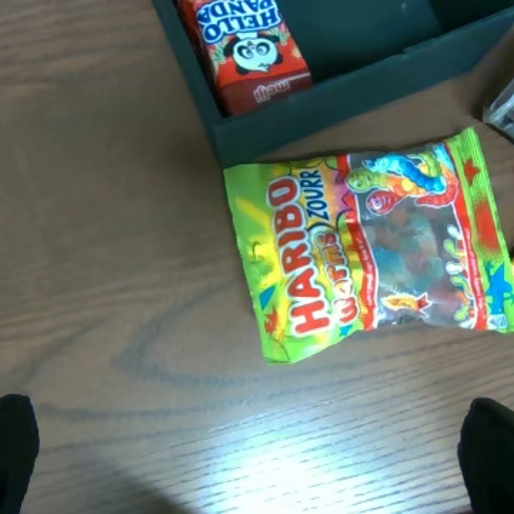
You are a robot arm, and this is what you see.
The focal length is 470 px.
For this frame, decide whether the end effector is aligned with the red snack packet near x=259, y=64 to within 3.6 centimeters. No.
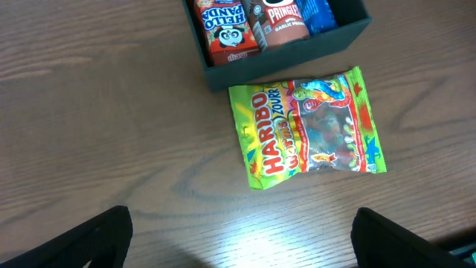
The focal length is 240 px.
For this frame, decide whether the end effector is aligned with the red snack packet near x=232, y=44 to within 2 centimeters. No.
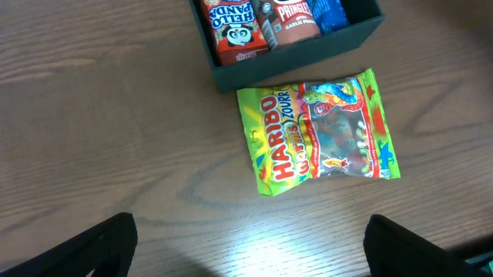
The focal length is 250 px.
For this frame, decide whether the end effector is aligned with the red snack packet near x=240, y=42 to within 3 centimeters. No.
